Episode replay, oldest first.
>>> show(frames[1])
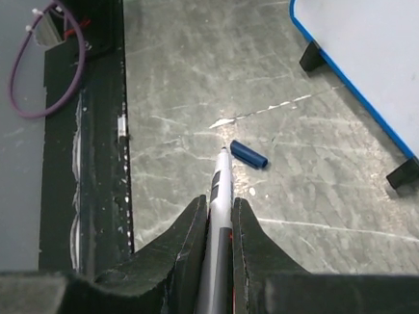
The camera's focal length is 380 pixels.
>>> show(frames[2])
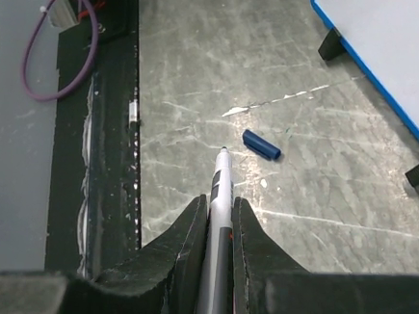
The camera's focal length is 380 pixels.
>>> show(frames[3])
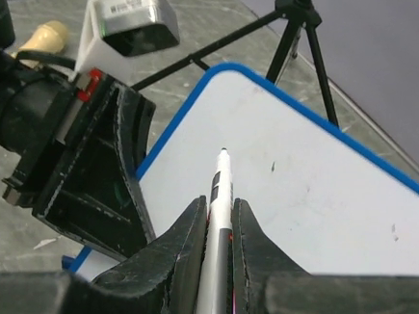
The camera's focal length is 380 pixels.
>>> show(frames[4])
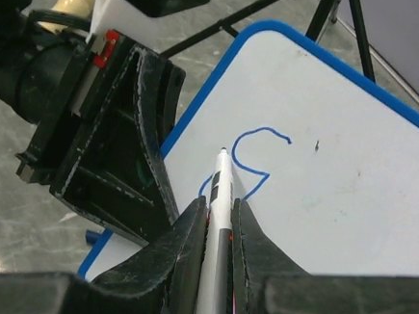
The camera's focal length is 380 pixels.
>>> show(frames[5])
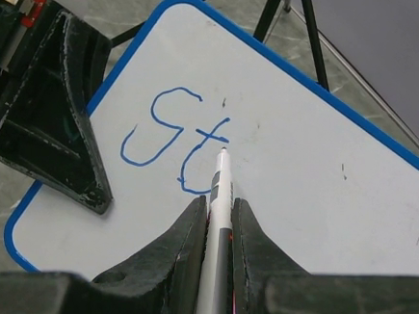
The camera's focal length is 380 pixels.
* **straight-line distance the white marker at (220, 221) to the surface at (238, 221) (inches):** 0.6
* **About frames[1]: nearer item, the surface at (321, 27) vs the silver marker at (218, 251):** silver marker at (218, 251)
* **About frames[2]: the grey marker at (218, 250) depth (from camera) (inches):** 4.6
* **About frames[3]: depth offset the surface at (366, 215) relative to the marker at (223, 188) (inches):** 2.6
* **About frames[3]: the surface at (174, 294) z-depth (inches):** 3.0
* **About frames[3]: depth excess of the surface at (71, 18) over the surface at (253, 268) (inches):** 26.4
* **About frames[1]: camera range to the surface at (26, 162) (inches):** 19.5
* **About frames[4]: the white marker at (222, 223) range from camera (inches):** 5.2
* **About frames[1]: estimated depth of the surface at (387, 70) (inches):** 12.3
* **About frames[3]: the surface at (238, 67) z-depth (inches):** 9.6
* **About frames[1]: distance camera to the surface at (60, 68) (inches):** 21.1
